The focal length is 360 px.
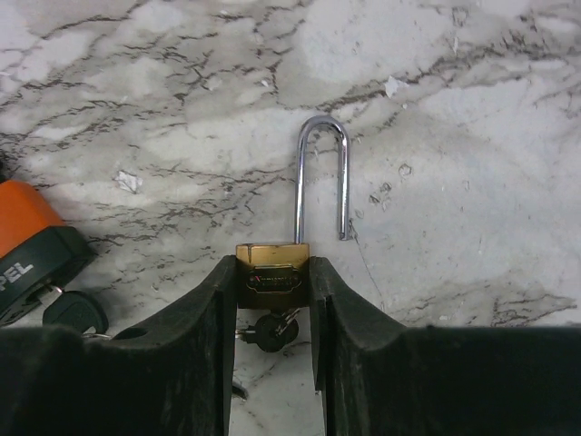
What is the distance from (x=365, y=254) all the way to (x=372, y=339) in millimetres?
93

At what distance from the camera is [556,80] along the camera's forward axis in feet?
0.523

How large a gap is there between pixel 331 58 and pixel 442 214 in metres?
0.084

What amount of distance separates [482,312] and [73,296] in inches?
6.87

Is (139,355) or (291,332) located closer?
(139,355)

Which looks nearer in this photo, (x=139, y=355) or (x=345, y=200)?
(x=139, y=355)

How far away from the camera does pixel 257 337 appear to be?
0.149 metres

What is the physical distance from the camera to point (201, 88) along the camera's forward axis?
15.4 cm

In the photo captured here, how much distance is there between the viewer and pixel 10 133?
151mm

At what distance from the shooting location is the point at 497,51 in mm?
158

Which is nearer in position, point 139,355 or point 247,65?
point 139,355

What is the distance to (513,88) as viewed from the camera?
0.159 metres

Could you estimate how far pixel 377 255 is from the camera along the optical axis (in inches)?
6.25

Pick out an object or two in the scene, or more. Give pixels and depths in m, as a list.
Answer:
- small brass padlock (273, 268): 0.143 m
- key (270, 331): 0.148 m

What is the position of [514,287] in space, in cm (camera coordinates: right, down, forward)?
(10.1, 3.1, 16.1)

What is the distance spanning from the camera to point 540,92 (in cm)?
15.9

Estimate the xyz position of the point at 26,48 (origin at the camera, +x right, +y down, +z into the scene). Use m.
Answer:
(-0.113, -0.073, 0.150)

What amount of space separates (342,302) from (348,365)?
1.05 inches
